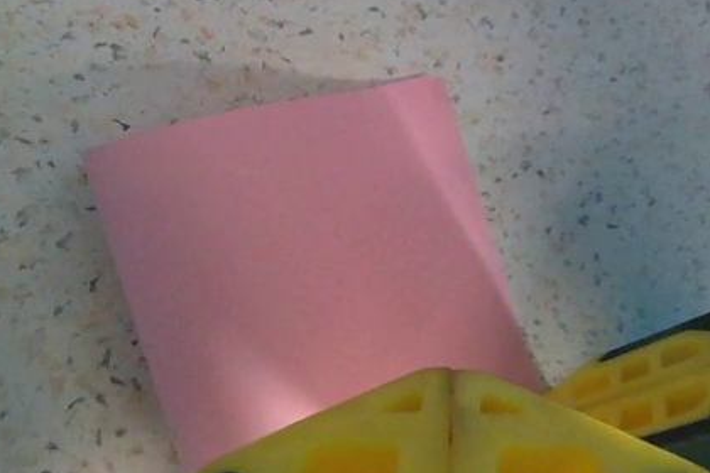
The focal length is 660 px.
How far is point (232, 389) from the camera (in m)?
0.136
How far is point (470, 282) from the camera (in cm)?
17.4
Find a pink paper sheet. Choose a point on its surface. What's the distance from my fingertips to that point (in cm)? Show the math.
Where the fingertips would meet: at (450, 408), depth ≈ 9.3 cm
Pink paper sheet: at (303, 250), depth ≈ 15.0 cm
Forward = object depth - fingertip depth = 15.0 - 9.3 = 5.7 cm
Right of the fingertips ≈ -3.3 cm
Down from the fingertips ≈ -1.5 cm
Distance = sqrt(forward^2 + right^2 + down^2) = sqrt(5.7^2 + (-3.3)^2 + (-1.5)^2) = 6.8 cm
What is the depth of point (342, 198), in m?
0.157
